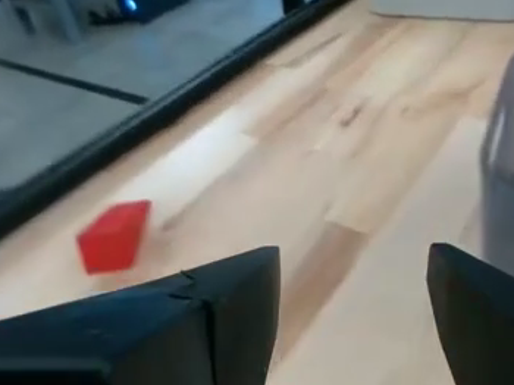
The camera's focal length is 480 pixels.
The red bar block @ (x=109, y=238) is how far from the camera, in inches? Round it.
11in

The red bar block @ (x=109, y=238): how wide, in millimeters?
40mm

